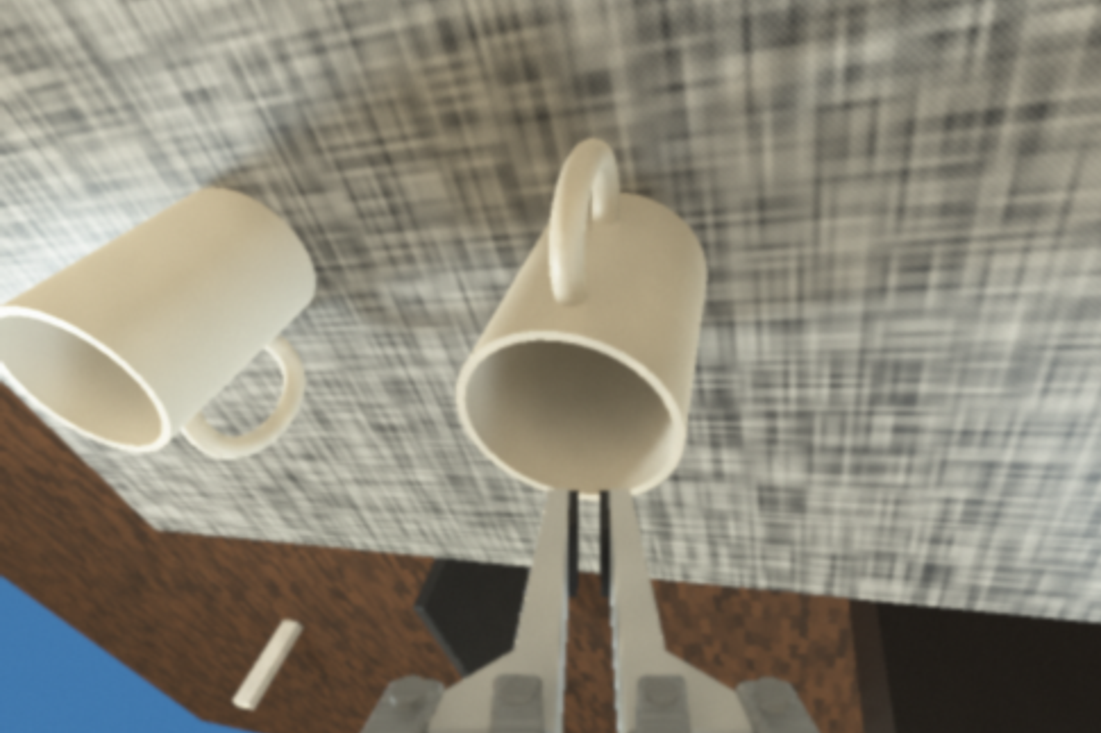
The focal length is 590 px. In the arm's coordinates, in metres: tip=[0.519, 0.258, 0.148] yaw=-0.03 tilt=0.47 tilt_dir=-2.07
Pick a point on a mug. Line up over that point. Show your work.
Mug: pixel (620, 312)
Spot straight below the gripper: (661, 248)
Error right in the image ~ -0.005 m
Error up in the image ~ 0.018 m (measured parallel to the ground, though from here the point appears below the landing spot)
Image right, in the arm's axes = (cos(yaw), sin(yaw)) = (cos(-0.03), sin(-0.03)) = (1.000, -0.030)
Image up, in the arm's axes = (-sin(yaw), cos(yaw)) = (0.030, 1.000)
Move = error right * image right + error up * image up = -0.005 * (1.000, -0.030) + 0.018 * (0.030, 1.000) = (-0.004, 0.018) m
New position = tip + move = (0.519, 0.258) + (-0.004, 0.018) = (0.515, 0.276) m
Length of the move = sqrt((-0.004)**2 + 0.018**2) = 0.018 m
Already lined up (within 0.02 m)? 0.018 < 0.02, so yes
